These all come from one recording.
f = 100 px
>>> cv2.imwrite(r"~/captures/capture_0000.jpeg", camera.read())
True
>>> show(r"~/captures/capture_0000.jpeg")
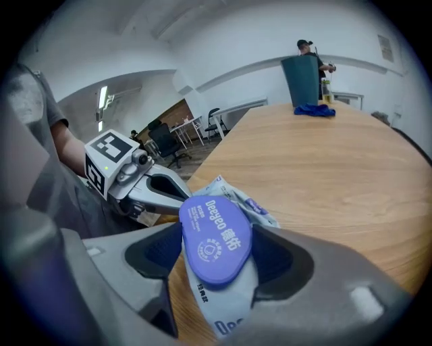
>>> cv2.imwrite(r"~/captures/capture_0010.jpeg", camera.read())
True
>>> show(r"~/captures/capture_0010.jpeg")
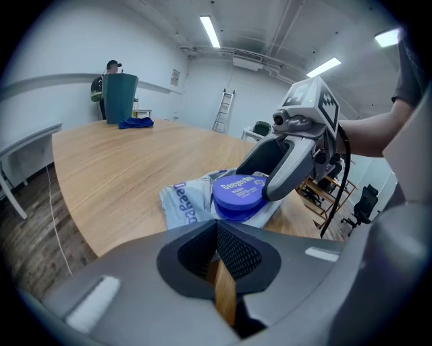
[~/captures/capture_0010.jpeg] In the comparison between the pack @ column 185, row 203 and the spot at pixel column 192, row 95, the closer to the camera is the pack @ column 185, row 203.
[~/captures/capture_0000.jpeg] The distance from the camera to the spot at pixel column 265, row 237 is 2.6in.
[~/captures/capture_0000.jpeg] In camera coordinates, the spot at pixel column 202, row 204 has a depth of 4.5in.
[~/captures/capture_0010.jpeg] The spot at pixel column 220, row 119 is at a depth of 143.2in.
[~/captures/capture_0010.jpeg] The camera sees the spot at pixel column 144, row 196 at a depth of 4.9in.
